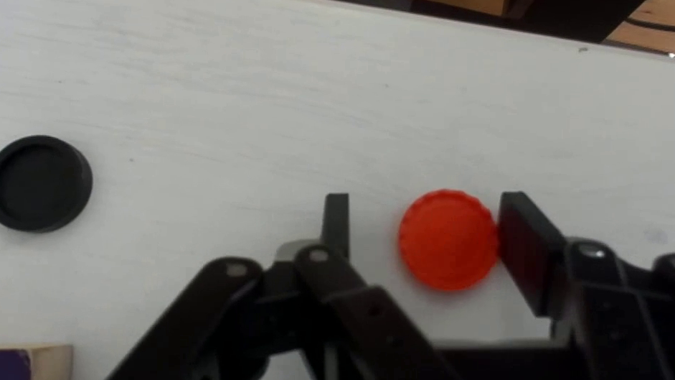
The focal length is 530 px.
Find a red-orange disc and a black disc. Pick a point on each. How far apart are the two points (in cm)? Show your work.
Red-orange disc: at (447, 241), depth ≈ 16.8 cm
Black disc: at (38, 183), depth ≈ 17.0 cm
Offset in the image plane ≈ 13.3 cm
Depth offset = 17.0 - 16.8 = 0.2 cm
Total distance = √(offset in the image plane² + depth offset²) = √(13.3² + 0.2²) = 13.3 cm
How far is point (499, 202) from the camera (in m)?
0.169
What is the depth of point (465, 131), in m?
0.182
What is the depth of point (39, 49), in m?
0.188
